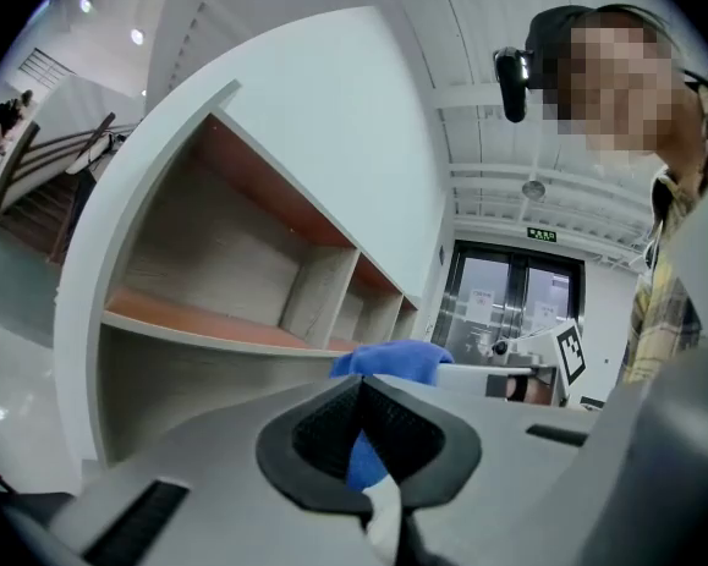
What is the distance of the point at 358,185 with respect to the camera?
530 mm

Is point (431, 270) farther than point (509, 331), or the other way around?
point (509, 331)

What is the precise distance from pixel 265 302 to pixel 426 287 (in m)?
1.566

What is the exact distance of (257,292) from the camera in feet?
1.127

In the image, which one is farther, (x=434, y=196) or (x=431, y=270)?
(x=431, y=270)

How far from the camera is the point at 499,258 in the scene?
228.1 centimetres

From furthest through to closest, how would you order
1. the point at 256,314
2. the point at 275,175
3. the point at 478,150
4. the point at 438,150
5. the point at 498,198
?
the point at 498,198 > the point at 478,150 > the point at 438,150 > the point at 256,314 > the point at 275,175

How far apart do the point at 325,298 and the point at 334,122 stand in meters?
0.455

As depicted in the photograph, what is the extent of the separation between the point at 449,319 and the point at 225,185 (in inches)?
107.21

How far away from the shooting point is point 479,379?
0.120 m

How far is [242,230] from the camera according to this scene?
29.9 cm

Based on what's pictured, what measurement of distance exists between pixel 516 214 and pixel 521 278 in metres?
0.911

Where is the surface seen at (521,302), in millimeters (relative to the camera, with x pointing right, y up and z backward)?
(2269, -254, -1965)

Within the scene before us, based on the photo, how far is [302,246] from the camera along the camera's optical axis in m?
0.409

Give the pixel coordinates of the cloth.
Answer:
(393, 360)

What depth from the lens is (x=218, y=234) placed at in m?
0.266

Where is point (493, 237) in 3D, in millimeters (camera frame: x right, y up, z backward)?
(2039, 681, -2280)

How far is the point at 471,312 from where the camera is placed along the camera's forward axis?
2277mm
